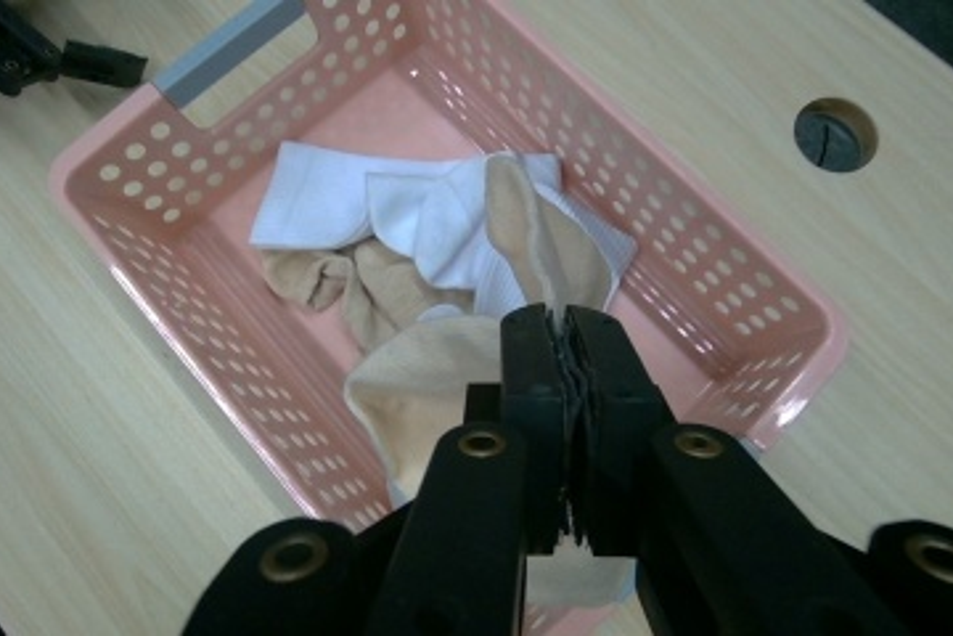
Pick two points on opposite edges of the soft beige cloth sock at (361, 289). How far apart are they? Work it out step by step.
True size ≈ 4.4 cm
Endpoints: (344, 320), (385, 246)
Size in the image = √((385 − 344)² + (320 − 246)²) = 85 px
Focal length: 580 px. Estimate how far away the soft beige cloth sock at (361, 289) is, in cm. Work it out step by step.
Distance from the camera = focal length × true size / size in the image = 580 × 4.4 / 85 = 30.0 cm
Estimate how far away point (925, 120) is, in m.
0.341
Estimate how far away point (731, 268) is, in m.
0.263
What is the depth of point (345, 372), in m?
0.312
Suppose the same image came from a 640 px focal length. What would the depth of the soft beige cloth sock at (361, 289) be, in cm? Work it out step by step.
Distance from the camera = focal length × true size / size in the image = 640 × 4.4 / 85 = 33.1 cm
